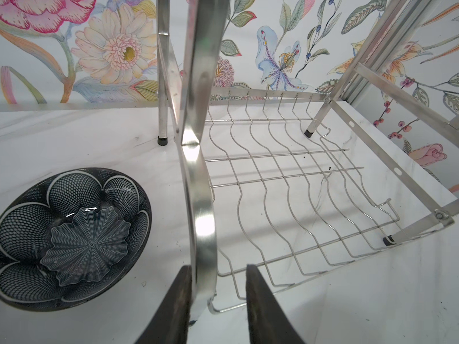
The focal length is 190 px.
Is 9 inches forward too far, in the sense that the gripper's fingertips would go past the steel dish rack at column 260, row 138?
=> nope
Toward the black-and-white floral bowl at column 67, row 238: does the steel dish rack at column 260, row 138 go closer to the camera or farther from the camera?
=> closer
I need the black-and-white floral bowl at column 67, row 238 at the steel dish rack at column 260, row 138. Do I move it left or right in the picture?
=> right
